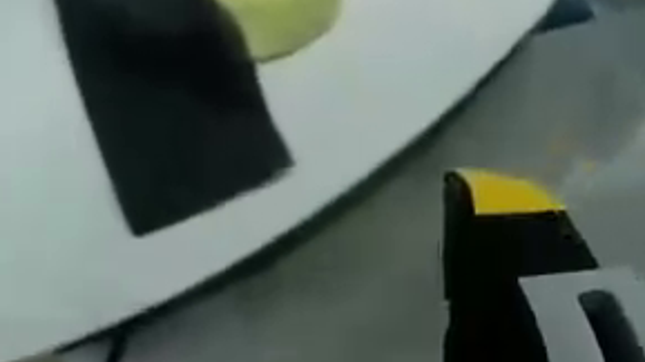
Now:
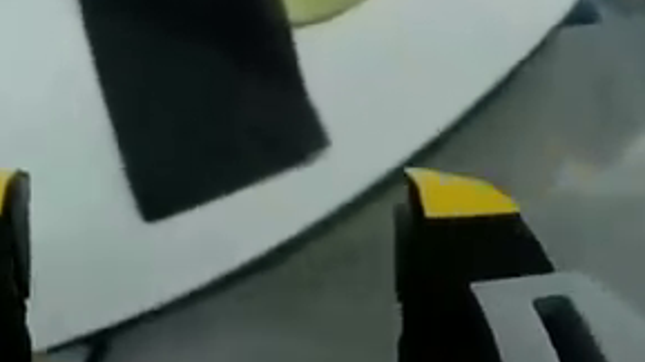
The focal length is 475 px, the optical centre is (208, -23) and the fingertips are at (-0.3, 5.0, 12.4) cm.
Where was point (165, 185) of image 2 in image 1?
[149, 203]
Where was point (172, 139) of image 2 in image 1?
[152, 166]
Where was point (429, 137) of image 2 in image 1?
[391, 154]
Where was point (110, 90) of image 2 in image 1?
[96, 121]
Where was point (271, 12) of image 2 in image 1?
[234, 52]
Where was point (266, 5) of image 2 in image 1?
[230, 47]
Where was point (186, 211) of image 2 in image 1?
[170, 225]
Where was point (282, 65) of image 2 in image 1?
[247, 98]
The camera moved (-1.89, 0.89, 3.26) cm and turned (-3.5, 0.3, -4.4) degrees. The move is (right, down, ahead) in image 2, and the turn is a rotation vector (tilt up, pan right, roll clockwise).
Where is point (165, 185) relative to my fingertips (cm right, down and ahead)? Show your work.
In image 1: (149, 203)
Lens distortion: too large to triangulate
Estimated depth ~ 16.9 cm
Right of the camera ~ -1.7 cm
Down from the camera ~ 8.0 cm
Offset = (right, down, depth) - fingertips = (-1.7, 8.0, 16.9) - (-0.3, 5.0, 12.4) = (-1.4, 3.0, 4.5) cm
Is that point where the fingertips would close? no
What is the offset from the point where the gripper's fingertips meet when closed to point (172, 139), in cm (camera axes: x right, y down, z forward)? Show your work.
In image 1: (152, 166)
Lens distortion: too large to triangulate
Estimated depth ~ 18.0 cm
Right of the camera ~ -1.4 cm
Down from the camera ~ 6.4 cm
Offset = (right, down, depth) - fingertips = (-1.4, 6.4, 18.0) - (-0.3, 5.0, 12.4) = (-1.1, 1.4, 5.6) cm
Is that point where the fingertips would close? no
